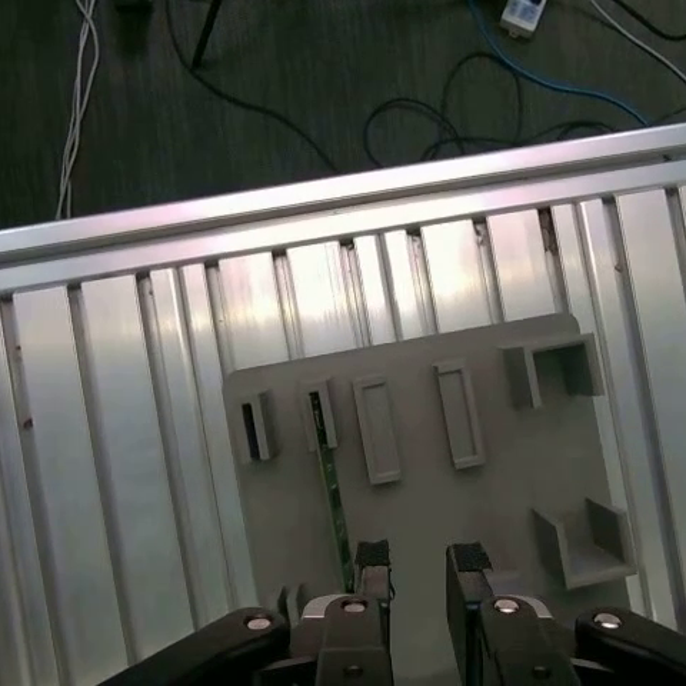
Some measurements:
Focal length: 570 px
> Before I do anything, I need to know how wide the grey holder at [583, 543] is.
Roughly 4.8 centimeters.
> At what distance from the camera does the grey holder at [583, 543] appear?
Roughly 31.8 centimeters.
